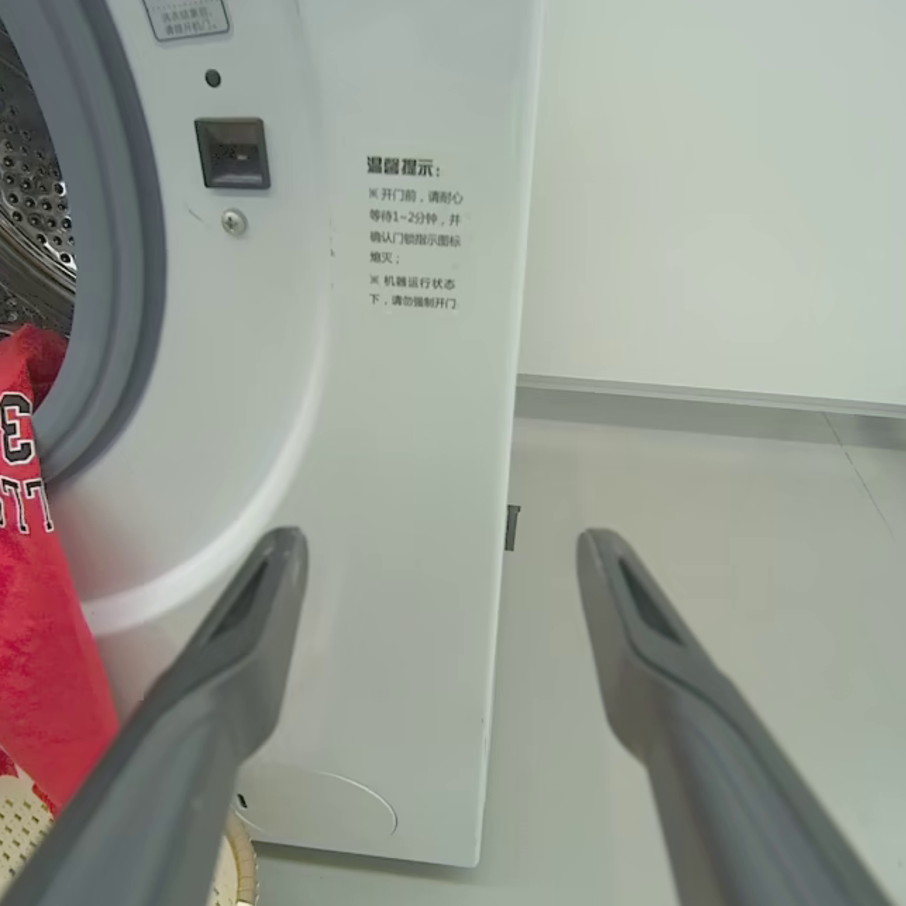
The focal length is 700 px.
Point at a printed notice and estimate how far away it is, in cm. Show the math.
Location: (417, 220)
Edge pixels: (415, 157), (418, 311)
Span in the image = sqrt((418 - 415)**2 + (311 - 157)**2) = 154 px
Real span ~ 4.4 cm
Depth = focal length * real span / span in the image = 700 * 4.4 / 154 = 20.0 cm
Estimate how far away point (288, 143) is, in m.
0.21
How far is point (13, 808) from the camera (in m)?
0.42
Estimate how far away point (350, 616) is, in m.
0.31
